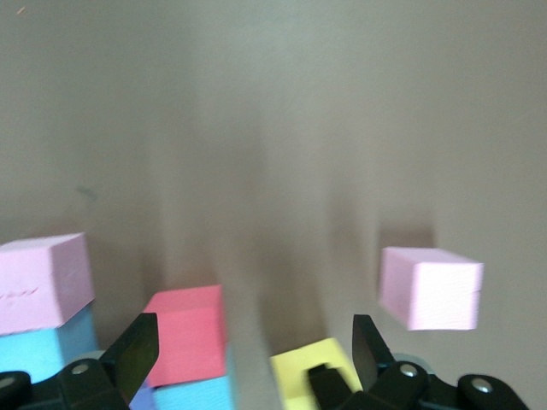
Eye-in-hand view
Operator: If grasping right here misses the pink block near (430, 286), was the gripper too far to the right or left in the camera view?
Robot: Left.
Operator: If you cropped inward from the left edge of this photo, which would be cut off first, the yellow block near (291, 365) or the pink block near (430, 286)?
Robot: The yellow block.
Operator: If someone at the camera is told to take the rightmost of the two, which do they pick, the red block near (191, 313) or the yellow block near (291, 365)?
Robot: The yellow block.
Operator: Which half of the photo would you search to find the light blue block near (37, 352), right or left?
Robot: Left.
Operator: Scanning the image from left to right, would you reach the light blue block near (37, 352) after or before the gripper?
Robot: Before.
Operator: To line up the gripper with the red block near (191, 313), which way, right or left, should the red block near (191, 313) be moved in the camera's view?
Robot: Right.
